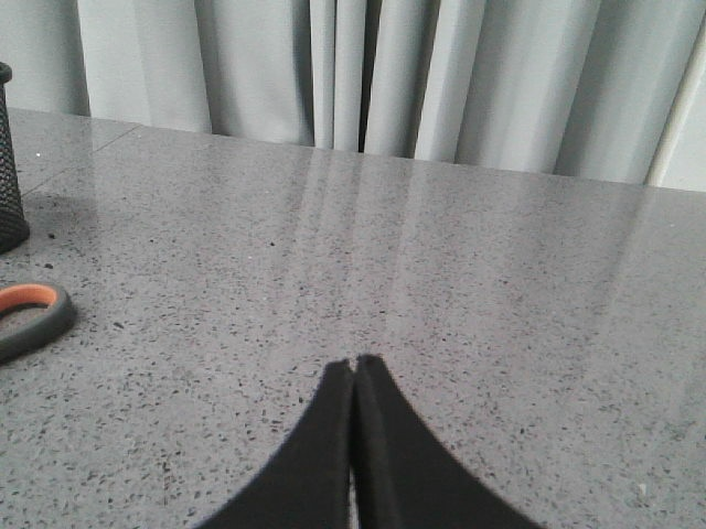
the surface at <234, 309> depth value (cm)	28.5
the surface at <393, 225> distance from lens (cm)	41.6
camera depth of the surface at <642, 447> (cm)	22.8
